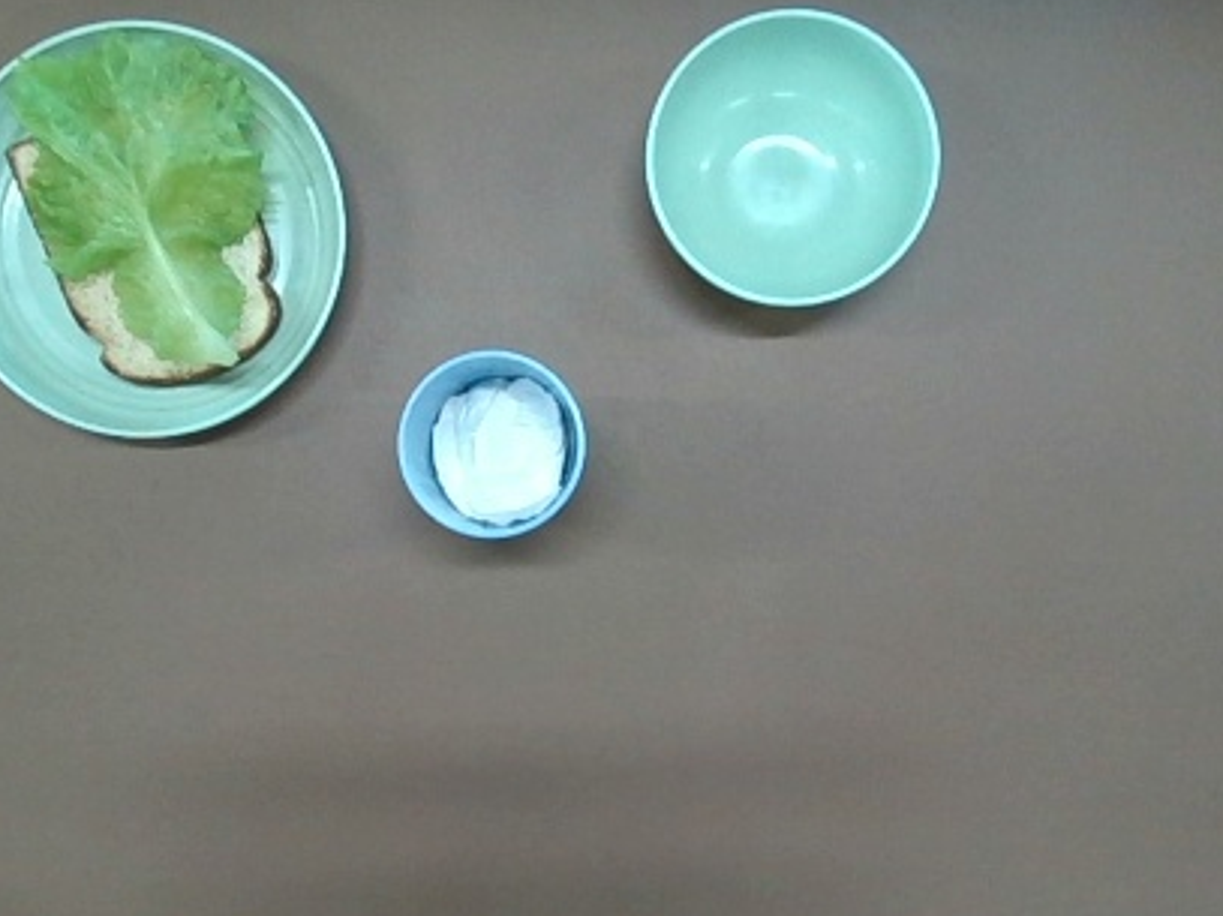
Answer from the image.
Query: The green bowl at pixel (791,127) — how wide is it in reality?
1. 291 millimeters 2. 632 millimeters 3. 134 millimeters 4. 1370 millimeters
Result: 3.
